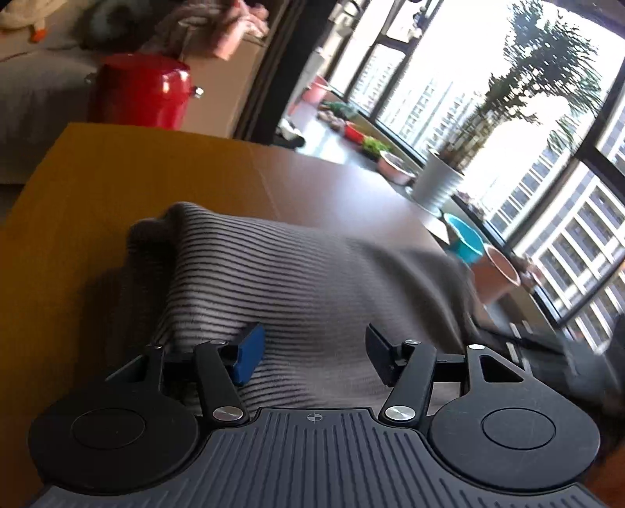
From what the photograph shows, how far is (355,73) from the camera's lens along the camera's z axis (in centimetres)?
307.4

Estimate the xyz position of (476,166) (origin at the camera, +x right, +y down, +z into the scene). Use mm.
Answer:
(1222, -695, 1883)

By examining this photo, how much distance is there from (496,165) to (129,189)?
2.23 m

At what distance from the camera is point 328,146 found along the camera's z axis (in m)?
2.22

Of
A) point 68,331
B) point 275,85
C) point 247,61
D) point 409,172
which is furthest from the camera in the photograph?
point 409,172

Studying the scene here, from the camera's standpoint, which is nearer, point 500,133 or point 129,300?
point 129,300

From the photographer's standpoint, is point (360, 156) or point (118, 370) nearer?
point (118, 370)

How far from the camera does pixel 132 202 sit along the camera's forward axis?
0.21 metres

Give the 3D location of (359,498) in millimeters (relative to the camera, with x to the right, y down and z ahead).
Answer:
(8, 40, 36)

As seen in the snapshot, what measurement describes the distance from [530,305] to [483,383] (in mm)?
1979

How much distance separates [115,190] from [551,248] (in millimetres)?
2196

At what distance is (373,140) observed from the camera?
2454 millimetres

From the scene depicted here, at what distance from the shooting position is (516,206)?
1.66 metres

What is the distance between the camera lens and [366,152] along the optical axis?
2460 millimetres

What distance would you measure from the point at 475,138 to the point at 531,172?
1.545ft

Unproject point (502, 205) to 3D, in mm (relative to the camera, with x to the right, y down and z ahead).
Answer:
(1356, -383, 1766)

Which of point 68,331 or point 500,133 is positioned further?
point 500,133

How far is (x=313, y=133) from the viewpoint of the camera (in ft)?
7.57

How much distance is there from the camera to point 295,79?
1289 millimetres

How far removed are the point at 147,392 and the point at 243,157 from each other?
0.33 m

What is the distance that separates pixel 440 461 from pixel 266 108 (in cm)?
154.0

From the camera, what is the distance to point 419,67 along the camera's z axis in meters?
2.31

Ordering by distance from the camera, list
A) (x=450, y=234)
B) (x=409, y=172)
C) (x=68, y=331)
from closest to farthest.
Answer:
(x=68, y=331), (x=450, y=234), (x=409, y=172)
